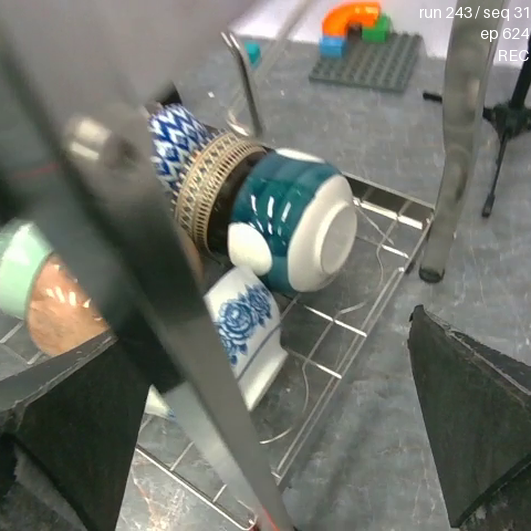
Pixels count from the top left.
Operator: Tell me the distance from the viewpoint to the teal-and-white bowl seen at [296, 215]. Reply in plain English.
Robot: The scene depth at the teal-and-white bowl seen at [296, 215] is 31.0cm.
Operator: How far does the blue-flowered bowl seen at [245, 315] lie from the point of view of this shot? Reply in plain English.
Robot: In this image, the depth of the blue-flowered bowl seen at [245, 315] is roughly 30.9cm.
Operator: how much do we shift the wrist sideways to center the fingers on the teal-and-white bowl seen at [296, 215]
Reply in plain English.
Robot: The left-right offset of the teal-and-white bowl seen at [296, 215] with respect to the end effector is 0.8cm right.
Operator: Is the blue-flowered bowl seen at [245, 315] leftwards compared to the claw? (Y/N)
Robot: Y.
